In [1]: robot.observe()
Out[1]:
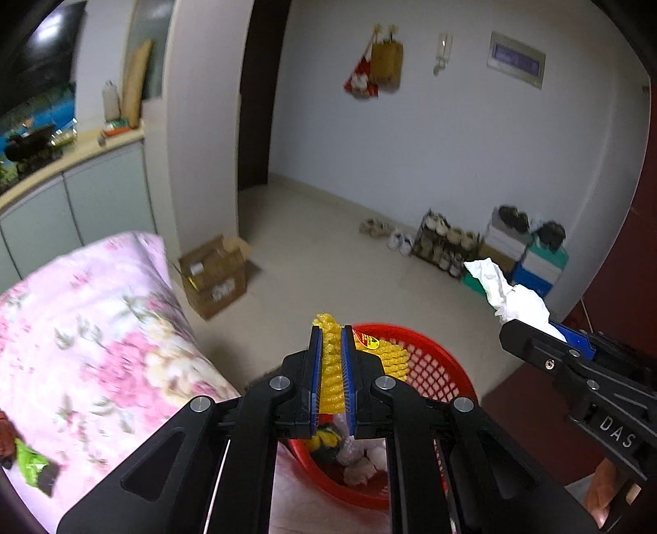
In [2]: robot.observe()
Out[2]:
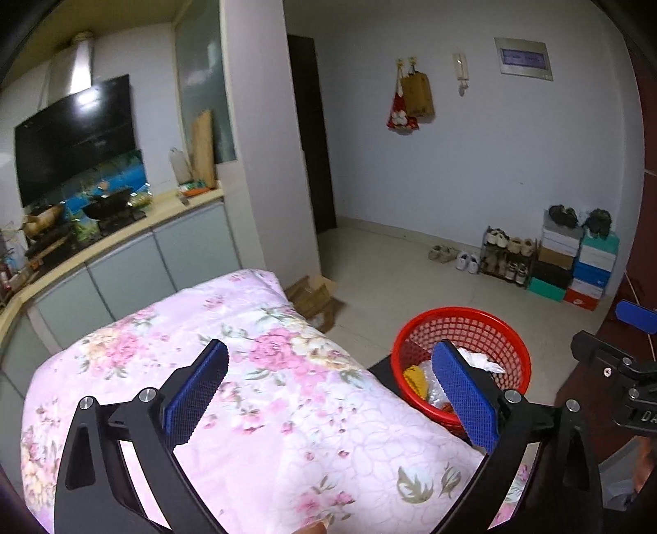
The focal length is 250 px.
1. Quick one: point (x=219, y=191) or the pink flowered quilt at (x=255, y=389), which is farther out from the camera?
Point (x=219, y=191).
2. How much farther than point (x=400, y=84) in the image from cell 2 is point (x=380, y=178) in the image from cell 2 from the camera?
657 mm.
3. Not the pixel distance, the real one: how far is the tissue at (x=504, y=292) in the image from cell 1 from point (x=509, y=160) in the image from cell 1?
1660 mm.
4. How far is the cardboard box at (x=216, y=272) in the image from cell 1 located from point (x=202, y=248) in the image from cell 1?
150 mm.
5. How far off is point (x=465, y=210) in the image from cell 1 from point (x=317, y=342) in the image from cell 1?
1775 mm.
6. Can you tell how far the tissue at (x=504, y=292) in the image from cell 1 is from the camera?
121 mm.
